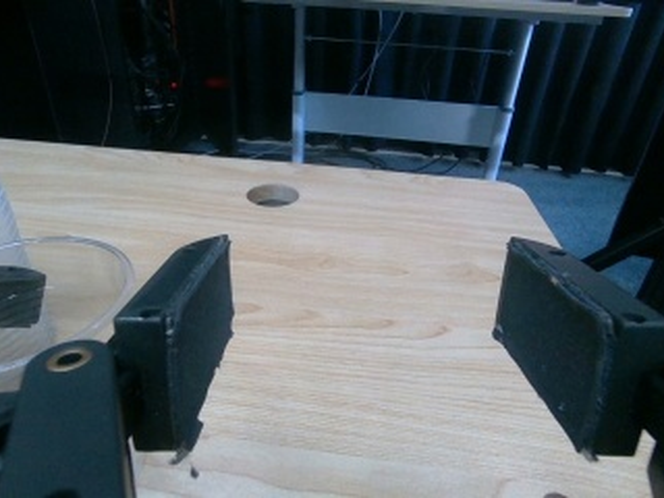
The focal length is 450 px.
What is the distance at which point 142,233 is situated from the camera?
14.03 inches

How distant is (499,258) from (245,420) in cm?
23.3

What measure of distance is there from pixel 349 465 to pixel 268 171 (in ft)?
1.113

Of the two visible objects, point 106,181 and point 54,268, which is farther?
point 106,181

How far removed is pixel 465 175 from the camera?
2.031m

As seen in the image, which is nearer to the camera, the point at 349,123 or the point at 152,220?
the point at 152,220

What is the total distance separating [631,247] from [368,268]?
116.2 centimetres

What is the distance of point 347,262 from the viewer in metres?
0.336

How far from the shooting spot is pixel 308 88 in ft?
6.818

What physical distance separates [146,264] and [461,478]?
0.243m

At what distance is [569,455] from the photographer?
210 millimetres

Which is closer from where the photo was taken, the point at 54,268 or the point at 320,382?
the point at 54,268

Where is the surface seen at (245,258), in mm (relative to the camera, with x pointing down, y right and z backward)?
(7, -64, -334)

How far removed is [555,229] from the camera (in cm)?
165.8

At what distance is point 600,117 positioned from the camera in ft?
6.662

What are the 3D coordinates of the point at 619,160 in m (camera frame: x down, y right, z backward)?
(-0.412, 1.341, -2.128)

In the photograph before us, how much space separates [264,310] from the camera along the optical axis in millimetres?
284
